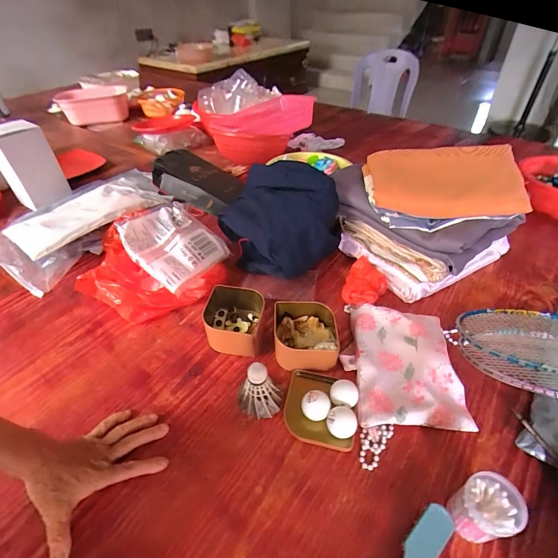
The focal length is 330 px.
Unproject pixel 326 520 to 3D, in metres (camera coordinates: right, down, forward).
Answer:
(0.055, 0.281, 0.380)

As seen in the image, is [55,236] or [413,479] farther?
[55,236]

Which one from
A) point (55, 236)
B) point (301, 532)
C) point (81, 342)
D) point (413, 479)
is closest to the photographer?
point (301, 532)

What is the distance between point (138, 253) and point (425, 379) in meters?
0.517

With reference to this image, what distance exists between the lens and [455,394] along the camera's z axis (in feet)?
1.545

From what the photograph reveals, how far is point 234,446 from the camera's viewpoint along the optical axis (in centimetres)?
44.4

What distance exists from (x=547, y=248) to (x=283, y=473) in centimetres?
74.1

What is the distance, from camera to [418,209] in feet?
1.947

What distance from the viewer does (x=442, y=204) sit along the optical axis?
0.580m

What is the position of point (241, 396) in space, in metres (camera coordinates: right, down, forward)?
(-0.054, 0.167, 0.466)

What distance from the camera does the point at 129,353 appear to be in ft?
1.803

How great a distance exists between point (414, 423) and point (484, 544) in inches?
5.26

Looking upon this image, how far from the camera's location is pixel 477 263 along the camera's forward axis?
66.7 centimetres

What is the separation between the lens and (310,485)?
0.407 metres

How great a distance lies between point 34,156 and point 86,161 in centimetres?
29.4

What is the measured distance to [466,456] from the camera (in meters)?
0.428

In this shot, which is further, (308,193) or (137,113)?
(137,113)

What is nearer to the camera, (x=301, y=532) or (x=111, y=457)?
(x=301, y=532)

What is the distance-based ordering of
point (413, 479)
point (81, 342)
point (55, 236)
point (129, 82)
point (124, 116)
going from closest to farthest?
point (413, 479) < point (81, 342) < point (55, 236) < point (124, 116) < point (129, 82)

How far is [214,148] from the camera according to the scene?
1165 mm

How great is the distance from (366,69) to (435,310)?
6.911ft

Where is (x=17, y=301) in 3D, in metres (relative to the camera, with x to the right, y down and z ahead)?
(-0.509, 0.043, 0.636)

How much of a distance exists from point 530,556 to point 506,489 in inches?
3.48
